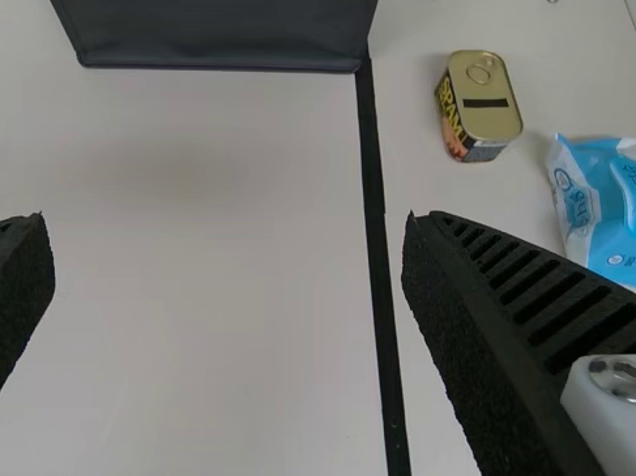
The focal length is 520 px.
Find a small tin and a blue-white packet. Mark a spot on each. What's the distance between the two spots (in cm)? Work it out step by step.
Small tin: at (474, 94), depth ≈ 47.4 cm
Blue-white packet: at (613, 205), depth ≈ 41.4 cm
Difference in the image plane ≈ 13.6 cm
Depth difference = 47.4 − 41.4 = 6.0 cm
Total distance = √(difference in the image plane² + depth difference²) = √(13.6² + 6.0²) = 14.9 cm
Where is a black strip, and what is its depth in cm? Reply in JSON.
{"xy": [398, 463], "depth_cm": 38.6}
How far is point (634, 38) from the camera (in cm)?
57.0
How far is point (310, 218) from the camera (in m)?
0.471
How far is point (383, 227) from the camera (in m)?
0.468
